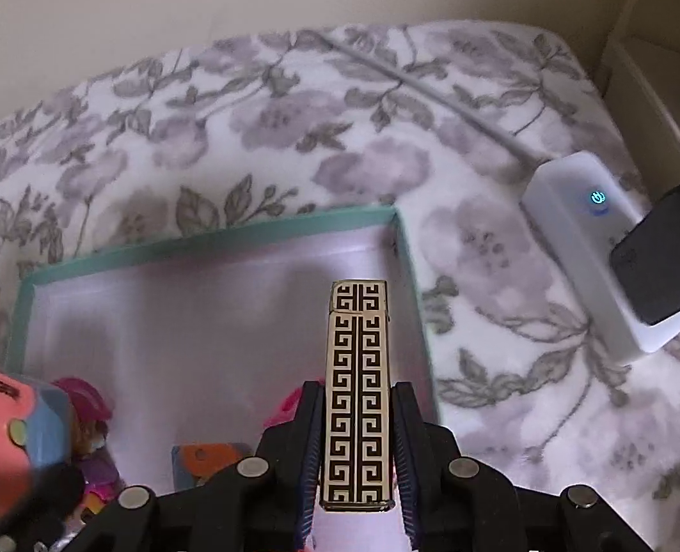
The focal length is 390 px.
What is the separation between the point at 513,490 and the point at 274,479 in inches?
2.02

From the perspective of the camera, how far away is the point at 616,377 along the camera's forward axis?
0.537 feet

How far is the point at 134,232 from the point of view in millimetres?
228

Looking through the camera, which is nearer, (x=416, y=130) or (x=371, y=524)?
(x=371, y=524)

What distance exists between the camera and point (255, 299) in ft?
0.650

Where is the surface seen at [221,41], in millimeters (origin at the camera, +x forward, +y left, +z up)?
(310, 112, 220)

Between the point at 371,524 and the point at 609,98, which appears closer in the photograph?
the point at 371,524

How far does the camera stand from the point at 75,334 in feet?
0.656

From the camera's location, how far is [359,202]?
0.721ft

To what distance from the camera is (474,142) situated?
0.762 feet

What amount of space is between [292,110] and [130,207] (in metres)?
0.129

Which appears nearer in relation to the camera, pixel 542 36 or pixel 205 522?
pixel 205 522

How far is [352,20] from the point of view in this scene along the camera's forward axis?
1.049 ft

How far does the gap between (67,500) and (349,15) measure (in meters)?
0.407

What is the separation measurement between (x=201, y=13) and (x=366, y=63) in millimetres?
179

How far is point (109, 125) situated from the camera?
0.280m

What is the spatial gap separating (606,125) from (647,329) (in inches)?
7.11

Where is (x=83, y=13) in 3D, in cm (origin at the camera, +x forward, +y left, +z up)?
(27.0, 26.3, 27.0)

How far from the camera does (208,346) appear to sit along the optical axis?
0.190 m

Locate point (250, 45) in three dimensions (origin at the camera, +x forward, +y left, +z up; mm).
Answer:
(302, 81, 206)

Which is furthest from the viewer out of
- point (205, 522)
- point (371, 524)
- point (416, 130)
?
point (416, 130)

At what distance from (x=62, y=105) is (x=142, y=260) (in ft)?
0.924

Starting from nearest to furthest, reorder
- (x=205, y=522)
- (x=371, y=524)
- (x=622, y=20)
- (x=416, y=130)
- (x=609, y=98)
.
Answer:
(x=205, y=522)
(x=371, y=524)
(x=416, y=130)
(x=622, y=20)
(x=609, y=98)
